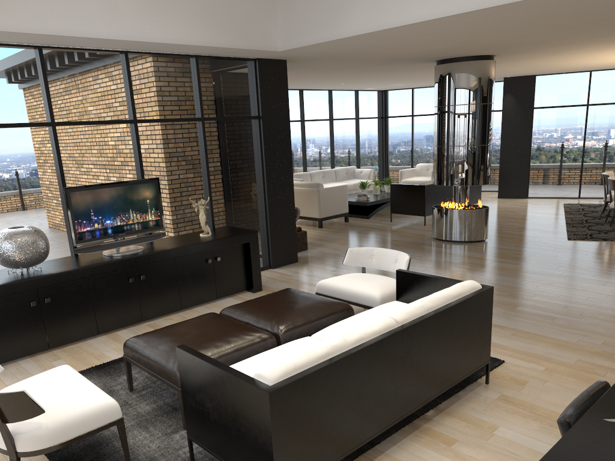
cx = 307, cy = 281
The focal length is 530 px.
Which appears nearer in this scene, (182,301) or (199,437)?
(199,437)

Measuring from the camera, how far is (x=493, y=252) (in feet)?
25.2

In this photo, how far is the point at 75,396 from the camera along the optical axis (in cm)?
305

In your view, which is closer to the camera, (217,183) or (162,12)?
(162,12)

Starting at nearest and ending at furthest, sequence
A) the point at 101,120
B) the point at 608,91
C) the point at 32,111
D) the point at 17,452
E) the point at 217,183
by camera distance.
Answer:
the point at 17,452
the point at 32,111
the point at 101,120
the point at 217,183
the point at 608,91

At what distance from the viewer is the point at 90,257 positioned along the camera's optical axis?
17.2 feet

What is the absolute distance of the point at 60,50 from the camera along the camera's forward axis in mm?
5158

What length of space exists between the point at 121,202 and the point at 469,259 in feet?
15.2

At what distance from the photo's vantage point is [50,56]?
16.8 feet

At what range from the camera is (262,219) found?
23.8 feet

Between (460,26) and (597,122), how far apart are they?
815 cm

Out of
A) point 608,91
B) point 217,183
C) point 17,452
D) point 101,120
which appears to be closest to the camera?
point 17,452

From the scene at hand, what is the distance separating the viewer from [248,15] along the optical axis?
5.80 meters

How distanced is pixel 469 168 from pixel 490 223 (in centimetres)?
210

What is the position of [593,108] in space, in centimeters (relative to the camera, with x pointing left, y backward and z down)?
(-622, -1154, -377)

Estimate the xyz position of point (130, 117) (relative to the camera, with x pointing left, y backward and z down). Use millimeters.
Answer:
(1917, -5745, -1777)

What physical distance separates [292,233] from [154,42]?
315 centimetres

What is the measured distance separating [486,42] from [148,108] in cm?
404

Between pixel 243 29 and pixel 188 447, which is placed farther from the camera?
pixel 243 29

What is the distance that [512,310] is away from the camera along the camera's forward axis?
17.6ft

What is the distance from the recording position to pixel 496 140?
13601 millimetres

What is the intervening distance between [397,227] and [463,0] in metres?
5.57

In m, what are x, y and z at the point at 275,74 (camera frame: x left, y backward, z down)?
(0.41, -6.86, -2.68)
